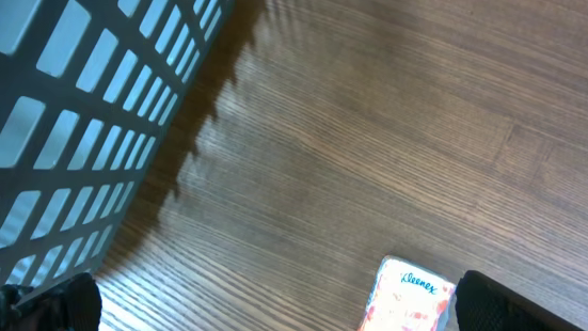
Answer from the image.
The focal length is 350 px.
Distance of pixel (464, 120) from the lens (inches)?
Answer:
12.0
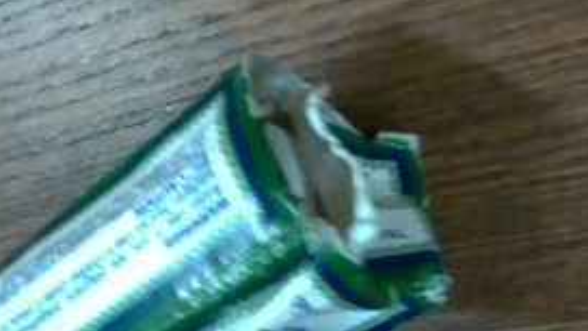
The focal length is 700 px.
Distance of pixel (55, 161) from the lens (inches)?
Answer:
4.8
